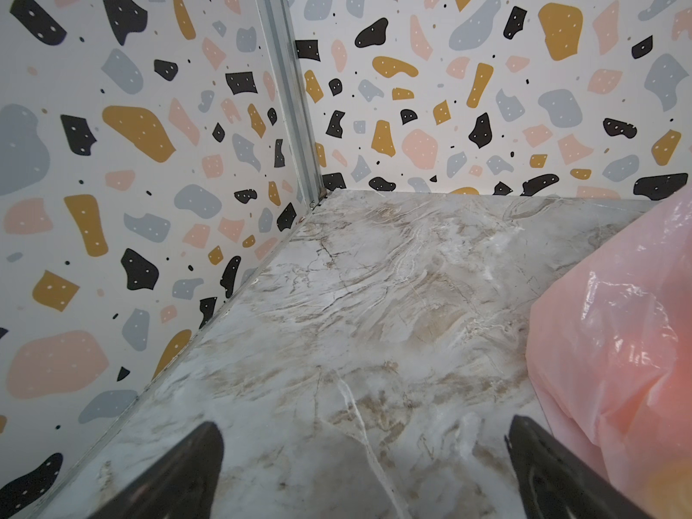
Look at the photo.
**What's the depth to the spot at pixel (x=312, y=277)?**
337 millimetres.

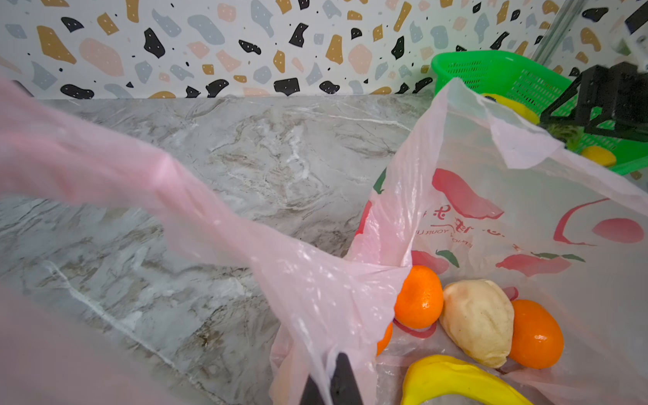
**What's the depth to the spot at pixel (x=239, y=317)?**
277 millimetres.

